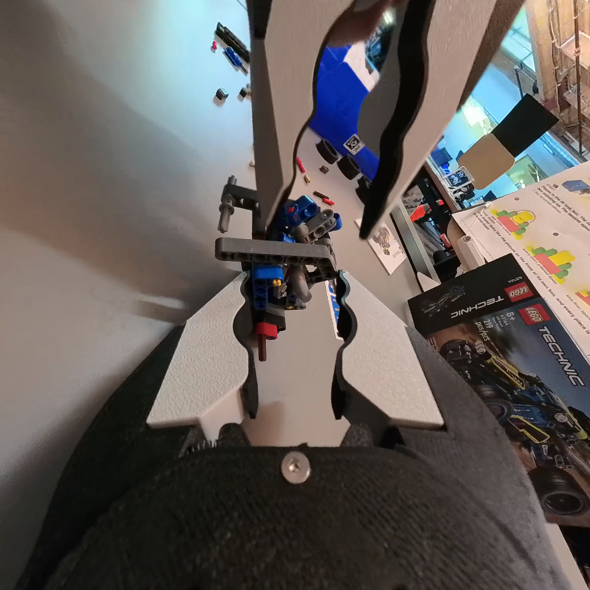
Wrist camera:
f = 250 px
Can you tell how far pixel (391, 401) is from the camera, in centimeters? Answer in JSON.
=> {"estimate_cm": 6.6}
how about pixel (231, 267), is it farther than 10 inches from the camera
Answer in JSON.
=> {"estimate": false}
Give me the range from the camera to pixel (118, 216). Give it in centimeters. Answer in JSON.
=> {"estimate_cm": 14.0}
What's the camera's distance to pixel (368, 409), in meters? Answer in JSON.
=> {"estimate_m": 0.066}
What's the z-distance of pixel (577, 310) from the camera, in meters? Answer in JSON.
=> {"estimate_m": 0.330}
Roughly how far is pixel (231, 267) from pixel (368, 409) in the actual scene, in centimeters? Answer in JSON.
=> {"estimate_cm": 14.2}
